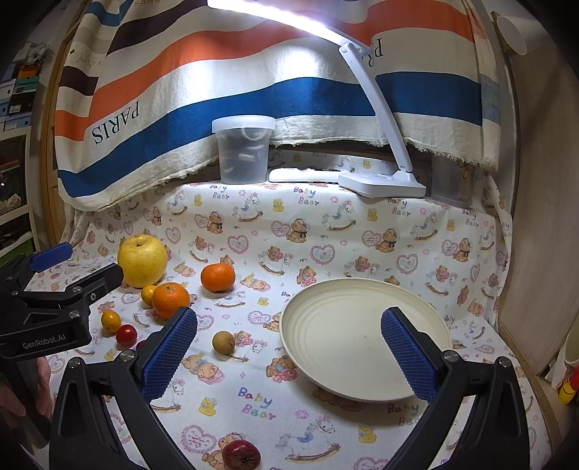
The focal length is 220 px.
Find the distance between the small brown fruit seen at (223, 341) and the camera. It's 19.8 cm away.
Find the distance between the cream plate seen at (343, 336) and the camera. It's about 23.0 cm away.
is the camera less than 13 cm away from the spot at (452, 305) No.
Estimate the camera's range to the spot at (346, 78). 30.5 cm, roughly.
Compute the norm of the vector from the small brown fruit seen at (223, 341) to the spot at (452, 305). I'd say 32.4 cm.
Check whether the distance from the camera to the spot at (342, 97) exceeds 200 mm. Yes.
